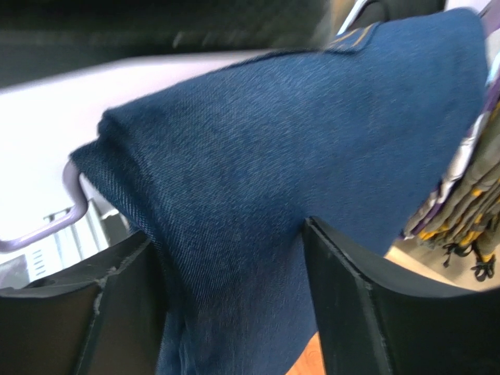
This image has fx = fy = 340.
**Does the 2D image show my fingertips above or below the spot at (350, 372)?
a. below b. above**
b

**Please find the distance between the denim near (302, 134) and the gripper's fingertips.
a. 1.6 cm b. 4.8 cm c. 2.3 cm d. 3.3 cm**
b

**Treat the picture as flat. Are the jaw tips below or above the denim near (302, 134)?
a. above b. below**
b

